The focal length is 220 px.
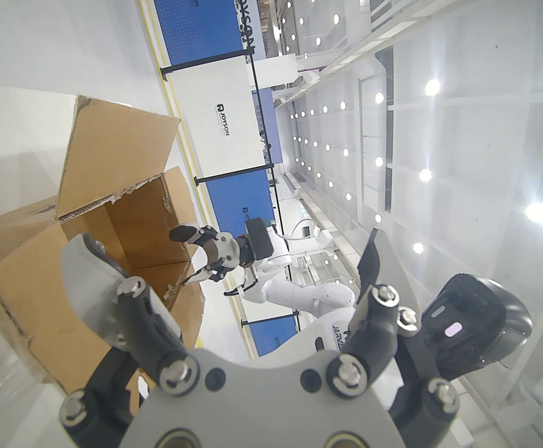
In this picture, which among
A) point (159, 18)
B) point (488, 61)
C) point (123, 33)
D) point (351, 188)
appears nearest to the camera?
point (123, 33)

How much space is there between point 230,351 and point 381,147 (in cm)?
607.4

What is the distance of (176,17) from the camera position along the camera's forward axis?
2.376m

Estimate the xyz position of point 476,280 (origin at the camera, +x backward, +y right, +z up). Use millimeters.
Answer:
(-464, 436, -121)

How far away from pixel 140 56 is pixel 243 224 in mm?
2362

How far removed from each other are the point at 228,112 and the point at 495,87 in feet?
14.625

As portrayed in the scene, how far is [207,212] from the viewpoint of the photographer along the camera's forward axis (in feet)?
11.165

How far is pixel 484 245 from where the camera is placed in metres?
4.290

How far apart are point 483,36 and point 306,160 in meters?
5.870

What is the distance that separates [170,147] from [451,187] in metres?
5.779

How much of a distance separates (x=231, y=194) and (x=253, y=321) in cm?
236.5

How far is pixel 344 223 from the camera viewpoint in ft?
26.691

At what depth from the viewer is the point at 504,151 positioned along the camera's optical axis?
11.979ft

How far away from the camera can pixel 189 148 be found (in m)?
2.964

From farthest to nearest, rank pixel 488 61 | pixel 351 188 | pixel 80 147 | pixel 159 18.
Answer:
pixel 351 188 > pixel 488 61 > pixel 159 18 > pixel 80 147

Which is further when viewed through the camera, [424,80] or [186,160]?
[424,80]

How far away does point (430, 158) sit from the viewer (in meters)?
4.914

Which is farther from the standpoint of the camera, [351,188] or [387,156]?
[351,188]

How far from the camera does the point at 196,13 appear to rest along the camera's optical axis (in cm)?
238.0

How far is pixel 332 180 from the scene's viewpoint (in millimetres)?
8386

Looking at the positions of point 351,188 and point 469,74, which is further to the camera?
point 351,188

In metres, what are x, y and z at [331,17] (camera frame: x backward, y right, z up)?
(-5.829, 1.663, 5.675)

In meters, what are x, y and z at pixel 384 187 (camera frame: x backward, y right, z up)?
(-6.341, 3.184, 1.030)
